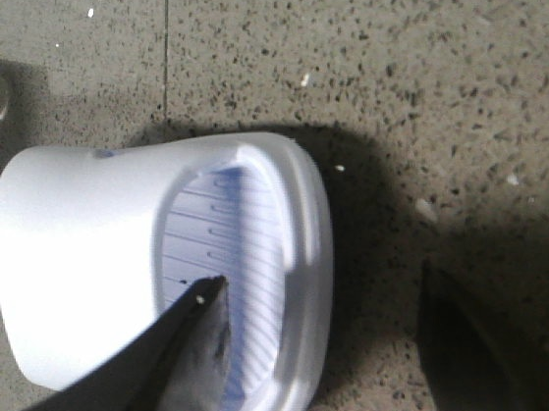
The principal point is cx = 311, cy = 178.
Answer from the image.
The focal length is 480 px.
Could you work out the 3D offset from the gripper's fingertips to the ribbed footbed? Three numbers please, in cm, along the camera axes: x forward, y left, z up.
(3.3, 3.1, 1.9)
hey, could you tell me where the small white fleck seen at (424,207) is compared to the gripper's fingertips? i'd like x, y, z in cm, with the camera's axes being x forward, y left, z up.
(1.5, -2.8, 2.4)
